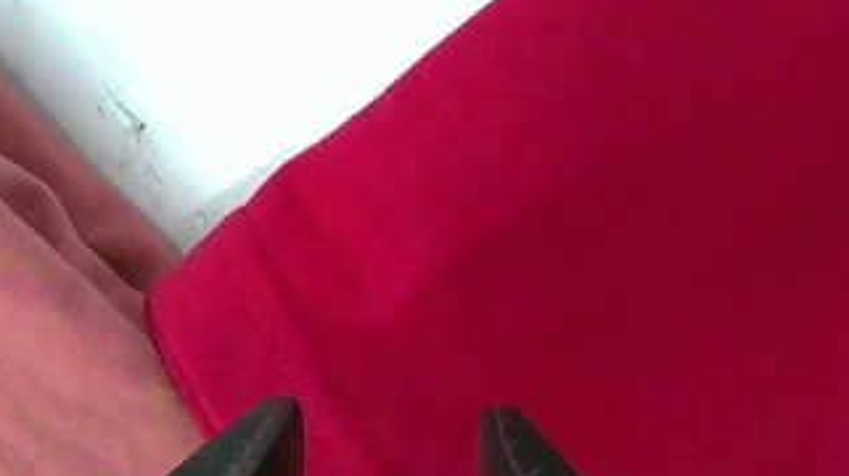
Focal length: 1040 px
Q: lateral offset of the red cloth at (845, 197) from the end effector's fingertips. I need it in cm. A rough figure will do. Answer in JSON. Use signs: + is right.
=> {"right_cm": 7}
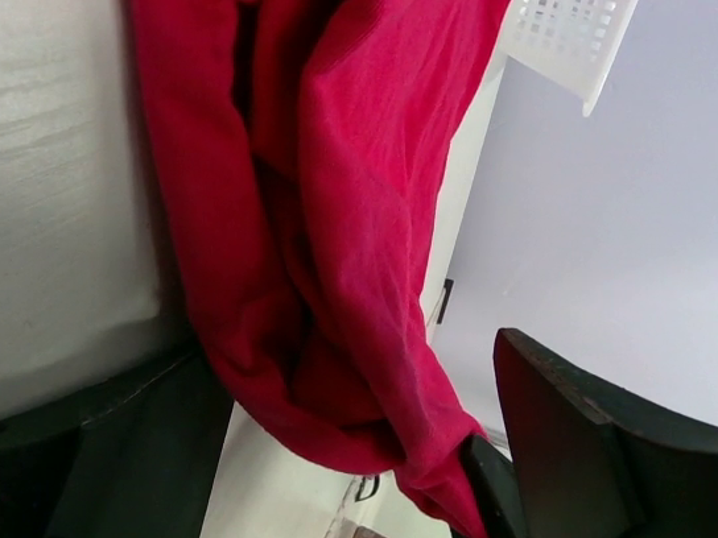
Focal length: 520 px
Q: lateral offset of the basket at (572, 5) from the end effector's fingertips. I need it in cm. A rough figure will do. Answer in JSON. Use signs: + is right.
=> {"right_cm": 16}
